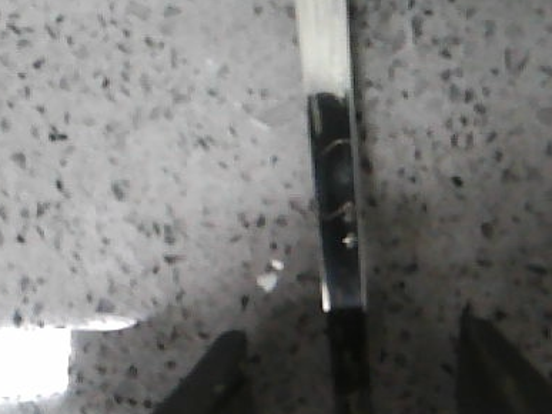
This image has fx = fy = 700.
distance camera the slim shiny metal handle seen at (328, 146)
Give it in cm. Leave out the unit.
12.0
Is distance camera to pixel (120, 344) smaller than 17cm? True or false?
True
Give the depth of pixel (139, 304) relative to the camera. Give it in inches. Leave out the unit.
5.1
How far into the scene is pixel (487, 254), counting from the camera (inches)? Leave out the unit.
4.8
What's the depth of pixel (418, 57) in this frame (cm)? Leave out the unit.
12.0
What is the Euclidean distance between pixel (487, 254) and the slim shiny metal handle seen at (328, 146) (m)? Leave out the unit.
0.034
